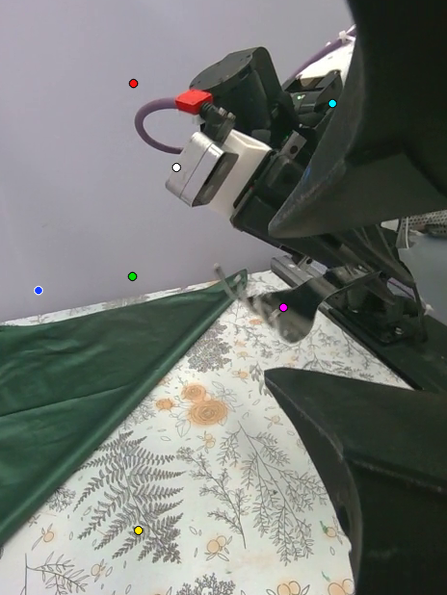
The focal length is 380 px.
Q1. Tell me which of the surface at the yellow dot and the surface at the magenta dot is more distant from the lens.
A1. the surface at the yellow dot

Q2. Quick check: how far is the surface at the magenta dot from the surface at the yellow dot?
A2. approx. 10.8 inches

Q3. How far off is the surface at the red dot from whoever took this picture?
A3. approx. 25.5 inches

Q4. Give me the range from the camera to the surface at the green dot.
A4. approx. 30.2 inches

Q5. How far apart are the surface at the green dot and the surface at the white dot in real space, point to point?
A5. approx. 21.7 inches

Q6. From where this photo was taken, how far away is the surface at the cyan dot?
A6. approx. 13.7 inches

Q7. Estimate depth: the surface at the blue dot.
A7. approx. 28.7 inches

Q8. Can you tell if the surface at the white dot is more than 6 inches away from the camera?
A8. yes

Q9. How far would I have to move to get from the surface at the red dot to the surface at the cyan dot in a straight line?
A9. approx. 17.2 inches

